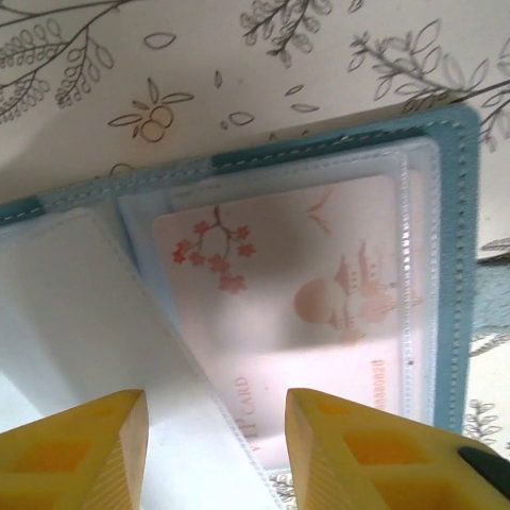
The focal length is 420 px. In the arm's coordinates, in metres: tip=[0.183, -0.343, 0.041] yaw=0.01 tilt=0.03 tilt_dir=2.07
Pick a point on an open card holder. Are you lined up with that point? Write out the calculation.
Open card holder: pixel (455, 266)
Spot straight below the gripper: (216, 357)
Gap right in the image ~ 0.062 m
Gap up in the image ~ 0.023 m
Image right, in the arm's axes = (cos(yaw), sin(yaw)) = (cos(0.01), sin(0.01)) = (1.000, 0.010)
Image up, in the arm's axes = (-sin(yaw), cos(yaw)) = (-0.010, 1.000)
Move = gap right * image right + gap up * image up = 0.062 * (1.000, 0.010) + 0.023 * (-0.010, 1.000) = (0.062, 0.024) m
New position = tip + move = (0.183, -0.343) + (0.062, 0.024) = (0.245, -0.319) m
Length of the move = sqrt(0.062**2 + 0.024**2) = 0.066 m
Lined up (within 0.02 m)? 0.066 >= 0.02, so no
